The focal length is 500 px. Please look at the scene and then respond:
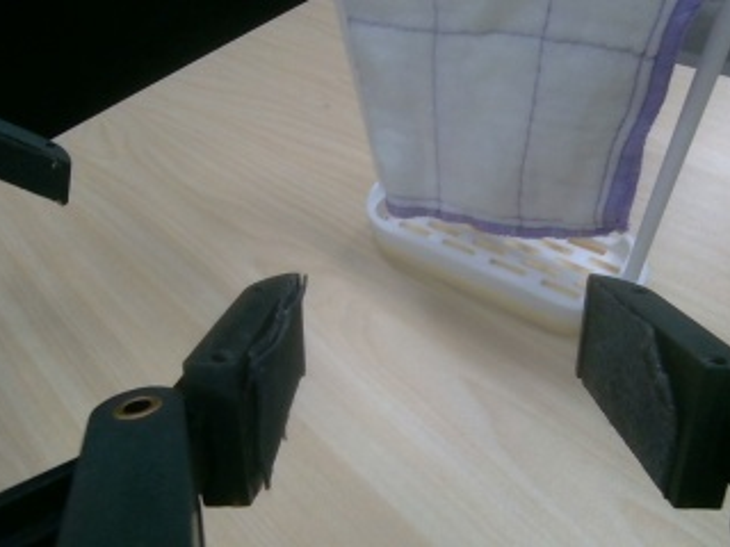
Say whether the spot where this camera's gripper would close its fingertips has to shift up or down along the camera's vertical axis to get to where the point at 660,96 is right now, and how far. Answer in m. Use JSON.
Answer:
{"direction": "up", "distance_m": 0.069}

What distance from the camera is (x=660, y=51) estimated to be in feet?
0.498

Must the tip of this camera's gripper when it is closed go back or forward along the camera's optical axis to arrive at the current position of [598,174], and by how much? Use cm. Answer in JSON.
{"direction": "forward", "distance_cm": 7.7}

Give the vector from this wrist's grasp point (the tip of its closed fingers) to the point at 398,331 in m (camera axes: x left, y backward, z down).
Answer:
(-0.003, -0.164, 0.024)

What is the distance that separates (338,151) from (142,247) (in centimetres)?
16.0

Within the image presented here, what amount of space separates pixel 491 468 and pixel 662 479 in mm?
161

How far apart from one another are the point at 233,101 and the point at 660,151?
1.167ft

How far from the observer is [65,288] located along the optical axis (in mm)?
342

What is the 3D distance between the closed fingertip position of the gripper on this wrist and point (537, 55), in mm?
114

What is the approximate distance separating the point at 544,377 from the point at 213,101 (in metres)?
0.381

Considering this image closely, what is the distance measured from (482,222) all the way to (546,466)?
0.377ft

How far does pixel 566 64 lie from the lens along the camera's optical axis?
0.550ft

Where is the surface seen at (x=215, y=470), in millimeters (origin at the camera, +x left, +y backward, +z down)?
(21, -71, 28)

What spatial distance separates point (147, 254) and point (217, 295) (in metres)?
0.073

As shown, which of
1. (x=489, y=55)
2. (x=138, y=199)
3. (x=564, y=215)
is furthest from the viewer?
(x=138, y=199)

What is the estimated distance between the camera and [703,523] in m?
0.192

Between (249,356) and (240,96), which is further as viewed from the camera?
(240,96)

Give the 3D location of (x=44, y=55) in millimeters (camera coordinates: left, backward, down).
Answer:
(492, -790, -336)

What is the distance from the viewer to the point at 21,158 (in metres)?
0.203

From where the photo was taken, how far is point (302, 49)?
0.503 meters

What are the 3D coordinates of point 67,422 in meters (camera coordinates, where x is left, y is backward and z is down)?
(0.162, -0.278, 0.082)

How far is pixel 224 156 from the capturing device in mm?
408

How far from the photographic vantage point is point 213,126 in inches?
17.21

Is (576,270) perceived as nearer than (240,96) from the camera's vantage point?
Yes

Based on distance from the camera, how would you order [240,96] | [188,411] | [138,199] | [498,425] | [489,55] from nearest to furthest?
[188,411] → [489,55] → [498,425] → [138,199] → [240,96]

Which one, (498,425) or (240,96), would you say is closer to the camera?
(498,425)

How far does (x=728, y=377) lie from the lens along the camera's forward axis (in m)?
0.063
